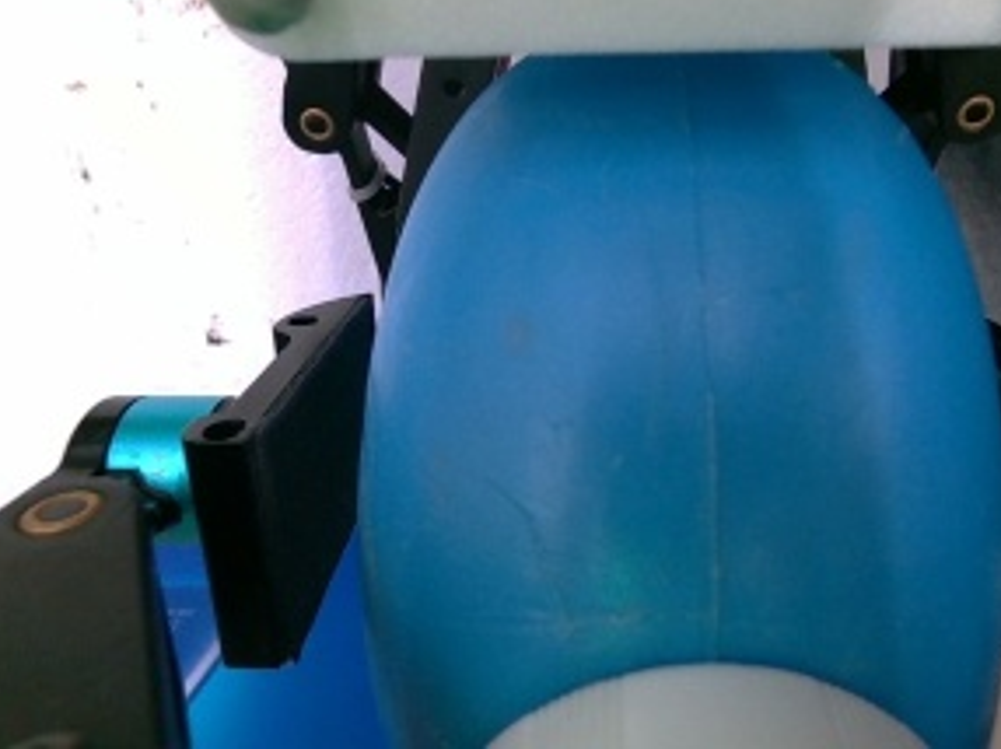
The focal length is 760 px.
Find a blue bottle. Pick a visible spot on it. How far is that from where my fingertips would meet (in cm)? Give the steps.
Where the fingertips would meet: pixel (625, 379), depth ~ 11.4 cm
Blue bottle: pixel (684, 435), depth ~ 6.0 cm
Ahead = object depth - fingertip depth = 6.0 - 11.4 = -5.4 cm
Right of the fingertips ~ 0.0 cm
Down from the fingertips ~ 0.1 cm
Total distance = sqrt(ahead**2 + right**2 + down**2) = sqrt((-5.4)**2 + 0.0**2 + 0.1**2) = 5.4 cm
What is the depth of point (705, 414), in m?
0.060
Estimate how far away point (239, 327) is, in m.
0.299
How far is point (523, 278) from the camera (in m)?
0.064
